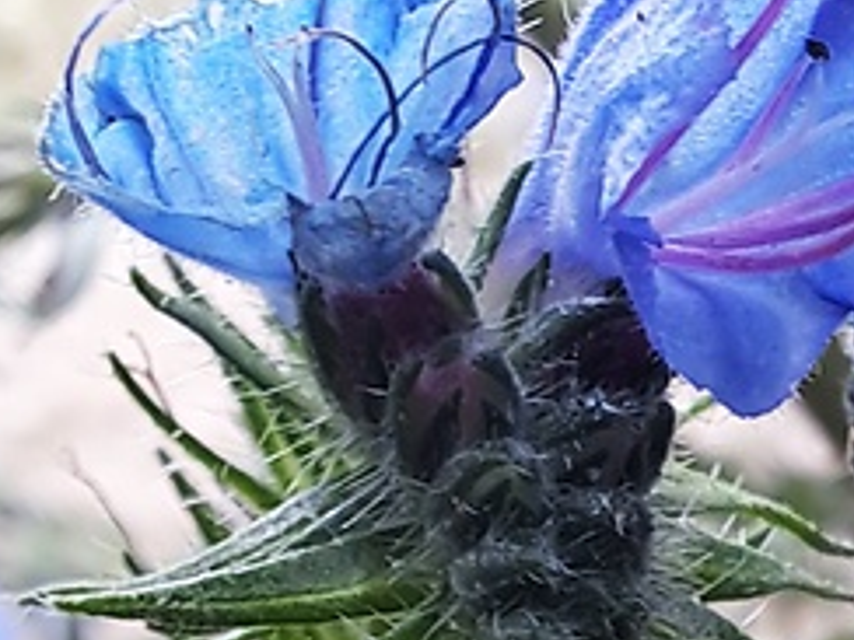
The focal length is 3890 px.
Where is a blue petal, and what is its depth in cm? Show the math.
Pixel: (299, 106)
Edges: (78, 194), (512, 19)
Size in pixels = √((512 - 78)² + (194 - 19)²) = 468 px
True size ≈ 1.5 cm
Distance = focal length × true size / size in pixels = 3890 × 1.5 / 468 = 12.5 cm
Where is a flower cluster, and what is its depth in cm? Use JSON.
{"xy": [659, 78], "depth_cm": 12.7}
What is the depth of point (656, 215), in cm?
13.0
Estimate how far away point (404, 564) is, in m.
0.131
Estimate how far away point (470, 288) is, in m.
0.133
